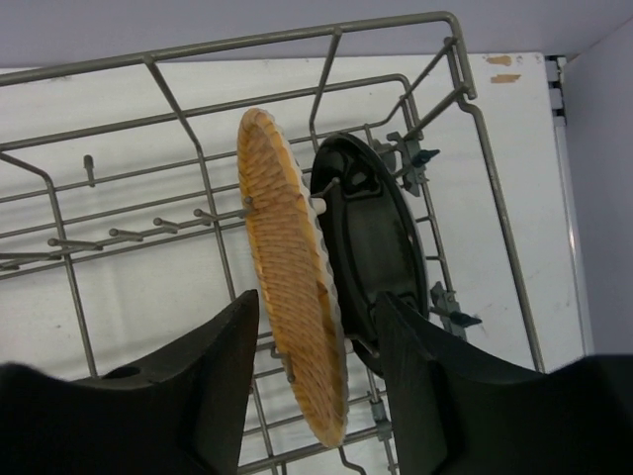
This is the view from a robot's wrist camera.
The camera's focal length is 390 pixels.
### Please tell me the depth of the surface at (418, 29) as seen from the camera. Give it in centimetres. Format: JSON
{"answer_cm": 32}

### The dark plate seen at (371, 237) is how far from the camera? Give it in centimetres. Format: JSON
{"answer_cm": 19}

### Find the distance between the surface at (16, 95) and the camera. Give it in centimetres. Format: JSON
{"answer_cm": 31}

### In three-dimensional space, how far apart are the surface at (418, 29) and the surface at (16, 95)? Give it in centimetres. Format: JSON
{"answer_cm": 33}

